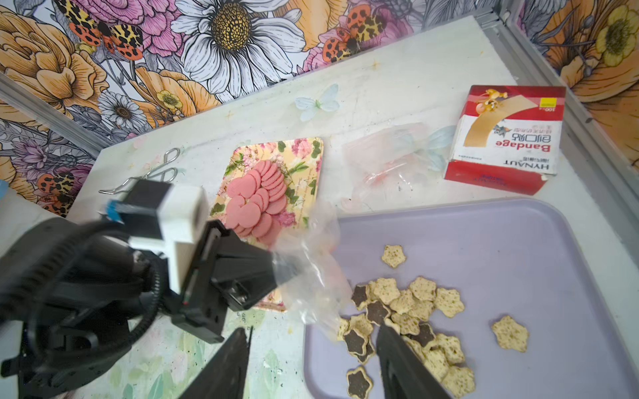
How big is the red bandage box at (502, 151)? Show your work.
Physical size ≈ 14.1 cm
Edge pixels: (498, 189), (511, 86)
Size in the image = √((511 − 498)² + (189 − 86)²) = 104 px
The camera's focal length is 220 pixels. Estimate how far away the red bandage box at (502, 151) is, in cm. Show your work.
Depth = focal length × physical size / size in the image = 220 × 14.1 / 104 = 29.8 cm
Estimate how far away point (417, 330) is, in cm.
25.3
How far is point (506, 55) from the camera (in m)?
0.410
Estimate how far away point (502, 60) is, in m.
0.402
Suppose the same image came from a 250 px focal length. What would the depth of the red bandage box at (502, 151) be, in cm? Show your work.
Depth = focal length × physical size / size in the image = 250 × 14.1 / 104 = 33.9 cm
